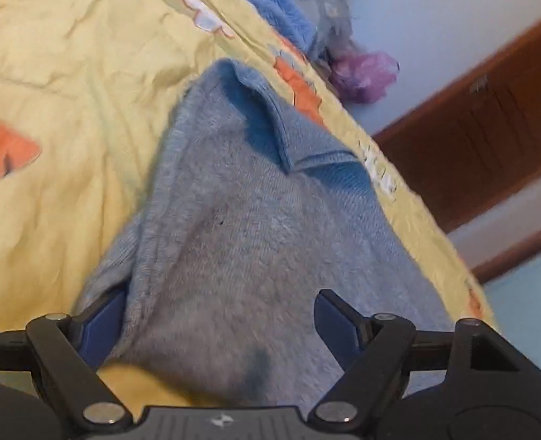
Point to the purple bag.
(363, 76)
Locate a grey-blue fleecy garment with one point.
(241, 219)
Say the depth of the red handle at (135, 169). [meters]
The camera can't see the red handle from here.
